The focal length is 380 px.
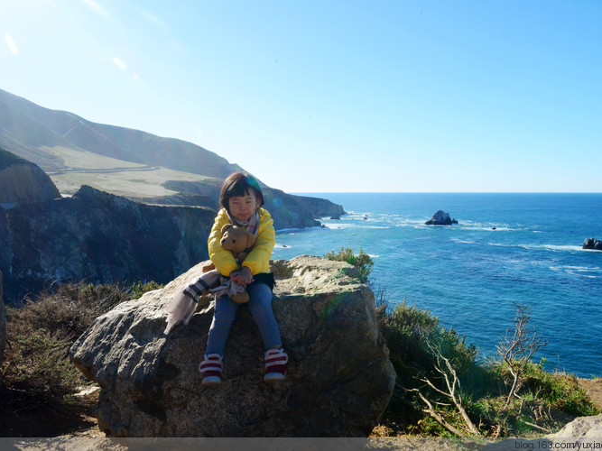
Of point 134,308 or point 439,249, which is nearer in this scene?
point 134,308

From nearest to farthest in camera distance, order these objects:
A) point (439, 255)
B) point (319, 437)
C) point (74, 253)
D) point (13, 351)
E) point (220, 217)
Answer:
1. point (319, 437)
2. point (220, 217)
3. point (13, 351)
4. point (74, 253)
5. point (439, 255)

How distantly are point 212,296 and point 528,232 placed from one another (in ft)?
279

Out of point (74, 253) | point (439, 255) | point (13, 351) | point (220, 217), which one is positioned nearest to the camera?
point (220, 217)

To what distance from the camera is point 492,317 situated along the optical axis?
2669cm

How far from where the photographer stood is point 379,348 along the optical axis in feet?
13.1

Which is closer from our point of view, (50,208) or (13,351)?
(13,351)

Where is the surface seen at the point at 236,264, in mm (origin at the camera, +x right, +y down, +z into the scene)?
(-681, 414, 3964)

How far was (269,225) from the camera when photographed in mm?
4367

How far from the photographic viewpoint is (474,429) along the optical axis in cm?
438

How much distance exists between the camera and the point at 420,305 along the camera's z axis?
29006mm

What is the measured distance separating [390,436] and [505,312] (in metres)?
27.3

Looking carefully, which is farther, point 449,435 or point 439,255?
point 439,255

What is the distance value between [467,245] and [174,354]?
6209 centimetres

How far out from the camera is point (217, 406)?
370 centimetres

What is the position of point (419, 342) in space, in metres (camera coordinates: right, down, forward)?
(2.29, 2.27, 7.25)

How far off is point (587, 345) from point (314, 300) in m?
25.6

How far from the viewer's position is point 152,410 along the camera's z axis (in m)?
3.84

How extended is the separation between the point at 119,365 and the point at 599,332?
29.7 m

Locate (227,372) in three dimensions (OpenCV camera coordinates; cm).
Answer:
(-72, 146, 372)

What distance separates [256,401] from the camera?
3.70 m

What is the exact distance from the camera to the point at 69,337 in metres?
7.12

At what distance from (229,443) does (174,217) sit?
1552 inches
